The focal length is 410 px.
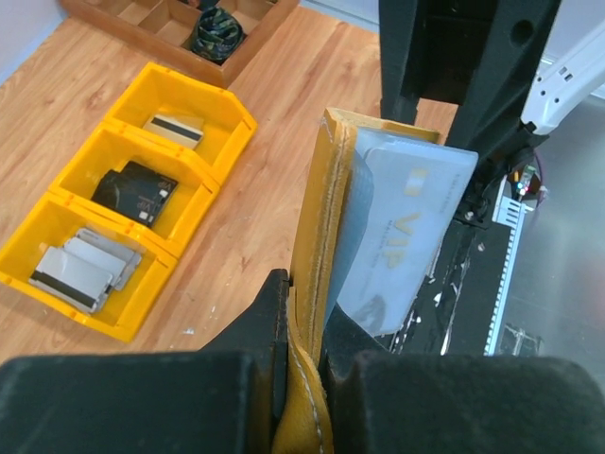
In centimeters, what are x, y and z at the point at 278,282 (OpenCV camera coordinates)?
(-0.8, 1.8, 13.3)

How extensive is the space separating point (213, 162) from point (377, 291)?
50.2 cm

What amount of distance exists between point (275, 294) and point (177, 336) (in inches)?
17.96

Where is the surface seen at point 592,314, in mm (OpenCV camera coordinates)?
(415, 125, 575)

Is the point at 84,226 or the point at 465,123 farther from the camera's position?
the point at 84,226

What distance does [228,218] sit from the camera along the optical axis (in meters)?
0.601

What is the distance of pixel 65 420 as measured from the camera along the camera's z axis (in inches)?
1.20

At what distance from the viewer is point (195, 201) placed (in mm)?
559

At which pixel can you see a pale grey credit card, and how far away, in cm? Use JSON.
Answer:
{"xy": [406, 222], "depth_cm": 15.8}

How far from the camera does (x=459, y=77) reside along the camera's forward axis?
0.213 m

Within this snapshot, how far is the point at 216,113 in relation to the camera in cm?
63.2

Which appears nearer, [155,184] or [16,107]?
[155,184]

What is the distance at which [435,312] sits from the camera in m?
0.563

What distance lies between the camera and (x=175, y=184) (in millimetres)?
603

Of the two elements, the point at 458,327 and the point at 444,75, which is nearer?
the point at 444,75

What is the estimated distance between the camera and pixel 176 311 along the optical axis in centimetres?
54.3

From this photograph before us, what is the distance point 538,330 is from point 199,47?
2.166ft

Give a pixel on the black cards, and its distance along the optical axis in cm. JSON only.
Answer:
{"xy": [133, 192], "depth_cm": 58.9}

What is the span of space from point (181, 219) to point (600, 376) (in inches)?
23.78
